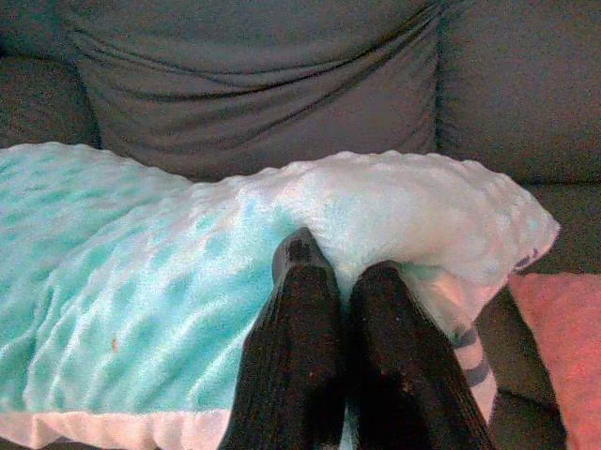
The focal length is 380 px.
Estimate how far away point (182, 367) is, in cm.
11.1
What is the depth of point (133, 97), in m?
0.459
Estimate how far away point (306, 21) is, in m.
0.388
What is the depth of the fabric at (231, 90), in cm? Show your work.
Physical size ≈ 42.1 cm
Edge pixels: (88, 90), (434, 90)
Size in pixels = 434 − 88 = 346 px
Distance = focal length × physical size / size in pixels = 380 × 42.1 / 346 = 46.2 cm
